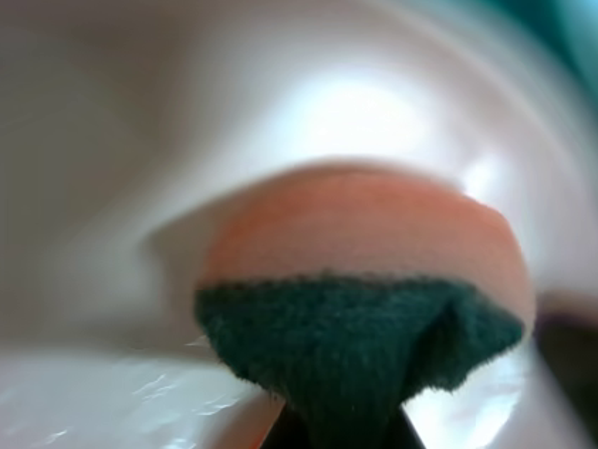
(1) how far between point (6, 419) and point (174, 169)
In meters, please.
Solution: Approximately 0.058 m.
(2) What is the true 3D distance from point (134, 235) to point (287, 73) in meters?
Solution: Approximately 0.037 m.
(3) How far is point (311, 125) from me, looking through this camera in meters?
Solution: Approximately 0.079 m.
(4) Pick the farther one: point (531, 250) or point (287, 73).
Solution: Point (531, 250).
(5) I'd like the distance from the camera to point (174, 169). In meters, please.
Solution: Approximately 0.078 m.
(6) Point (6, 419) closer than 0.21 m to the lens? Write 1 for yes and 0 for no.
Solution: 1
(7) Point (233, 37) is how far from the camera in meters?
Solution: Approximately 0.071 m.
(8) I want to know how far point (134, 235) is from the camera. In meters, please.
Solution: Approximately 0.081 m.
